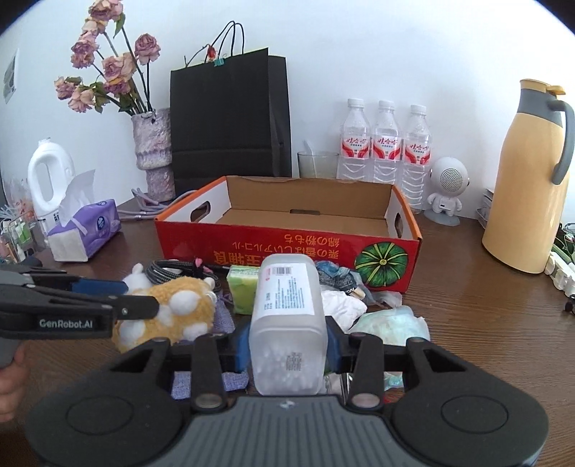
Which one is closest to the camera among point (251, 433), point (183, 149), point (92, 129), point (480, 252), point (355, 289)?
point (251, 433)

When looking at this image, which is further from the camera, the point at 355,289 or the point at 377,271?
the point at 377,271

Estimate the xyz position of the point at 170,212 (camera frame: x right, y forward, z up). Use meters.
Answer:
(-0.167, 0.348, 0.066)

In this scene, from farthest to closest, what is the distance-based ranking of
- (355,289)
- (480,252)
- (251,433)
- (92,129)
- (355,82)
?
1. (92,129)
2. (355,82)
3. (480,252)
4. (355,289)
5. (251,433)

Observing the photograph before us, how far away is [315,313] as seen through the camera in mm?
116

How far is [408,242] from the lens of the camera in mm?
254

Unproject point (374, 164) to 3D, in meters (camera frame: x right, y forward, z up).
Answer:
(0.168, 0.482, 0.184)

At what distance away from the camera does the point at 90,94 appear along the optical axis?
409 mm

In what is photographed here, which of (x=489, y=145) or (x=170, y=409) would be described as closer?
(x=170, y=409)

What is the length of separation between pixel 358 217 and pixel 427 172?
0.173 m

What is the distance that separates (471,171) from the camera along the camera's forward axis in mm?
461

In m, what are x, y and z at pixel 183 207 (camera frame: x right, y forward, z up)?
(-0.160, 0.380, 0.079)

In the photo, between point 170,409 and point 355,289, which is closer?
point 170,409

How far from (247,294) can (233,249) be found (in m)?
0.082

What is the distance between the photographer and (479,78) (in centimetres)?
35.0

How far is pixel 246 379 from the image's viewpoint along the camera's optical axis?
19.4cm

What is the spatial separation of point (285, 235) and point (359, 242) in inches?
3.07

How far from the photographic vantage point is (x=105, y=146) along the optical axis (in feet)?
2.323

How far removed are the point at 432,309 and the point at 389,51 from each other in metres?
0.499

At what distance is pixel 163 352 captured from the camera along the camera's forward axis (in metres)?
0.077

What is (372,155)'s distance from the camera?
1.562ft

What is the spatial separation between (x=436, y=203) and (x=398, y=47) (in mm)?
341

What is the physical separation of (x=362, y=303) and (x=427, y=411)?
0.189 metres
